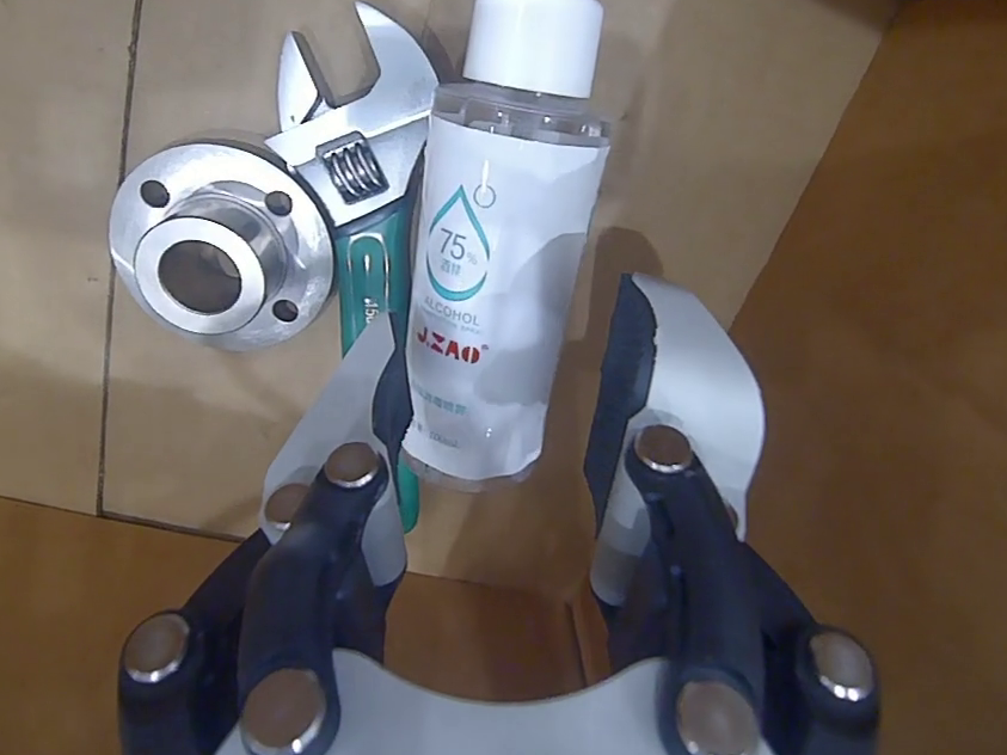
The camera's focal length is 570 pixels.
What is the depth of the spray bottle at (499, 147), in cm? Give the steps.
True size ≈ 3.7 cm
Edge pixels: (428, 132), (602, 170)
Size in the image = sqrt((602 - 428)^2 + (170 - 132)^2) = 178 px
Depth = focal length * true size / size in the image = 570 * 3.7 / 178 = 11.8 cm
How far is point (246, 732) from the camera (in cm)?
5.4
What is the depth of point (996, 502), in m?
0.095
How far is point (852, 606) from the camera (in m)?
0.117
